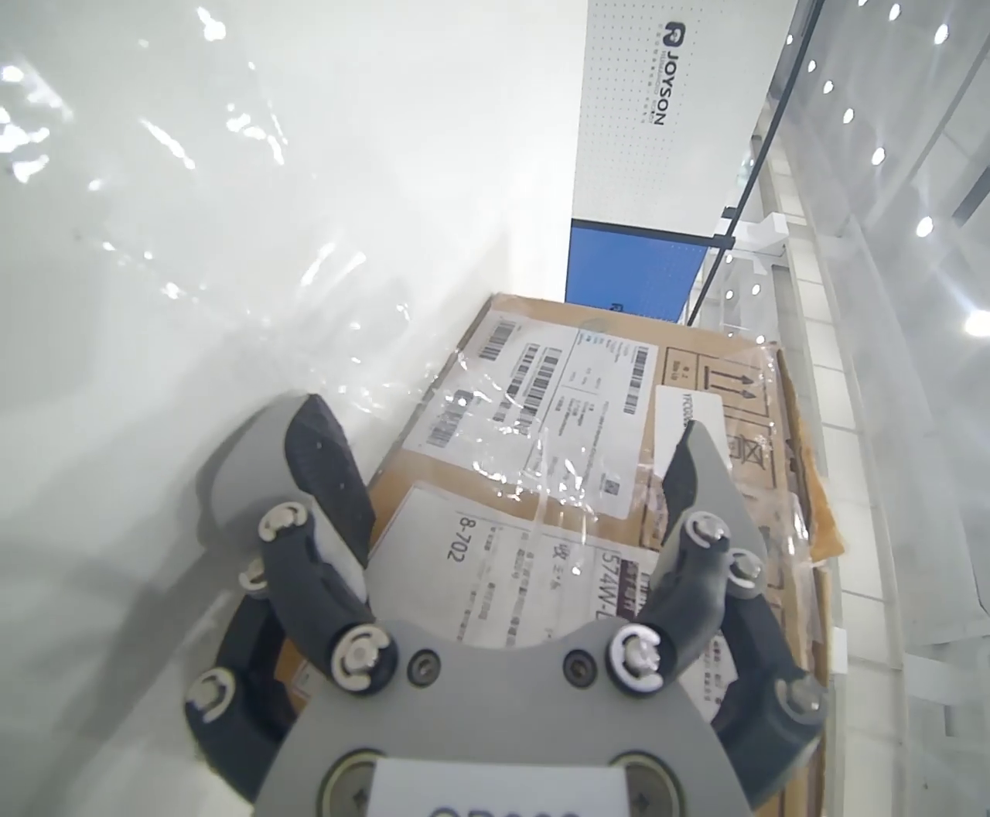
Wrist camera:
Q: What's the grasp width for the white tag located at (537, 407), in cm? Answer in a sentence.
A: The real width of the white tag located at (537, 407) is roughly 9.5cm.
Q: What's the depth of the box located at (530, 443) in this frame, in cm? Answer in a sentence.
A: The estimated depth of the box located at (530, 443) from the camera is 15.9cm.
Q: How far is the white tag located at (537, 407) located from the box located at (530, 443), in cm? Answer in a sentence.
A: Going straight from the white tag located at (537, 407) to the box located at (530, 443) covers 2.0cm.
